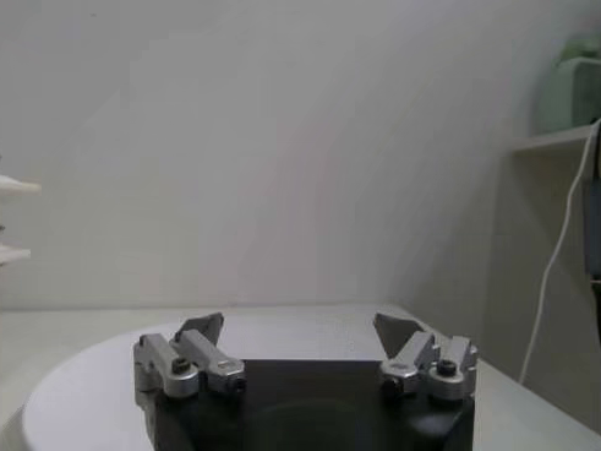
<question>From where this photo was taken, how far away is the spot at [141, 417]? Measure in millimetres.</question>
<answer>307 mm.</answer>
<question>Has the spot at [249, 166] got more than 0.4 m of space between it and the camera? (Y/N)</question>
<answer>Y.</answer>
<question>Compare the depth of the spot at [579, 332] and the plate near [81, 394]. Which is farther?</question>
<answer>The spot at [579, 332].</answer>
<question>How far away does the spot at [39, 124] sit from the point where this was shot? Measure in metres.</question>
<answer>0.602 m.</answer>
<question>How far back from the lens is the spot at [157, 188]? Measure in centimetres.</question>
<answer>63.7 cm.</answer>
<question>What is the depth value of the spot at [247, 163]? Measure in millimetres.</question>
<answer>658 mm.</answer>
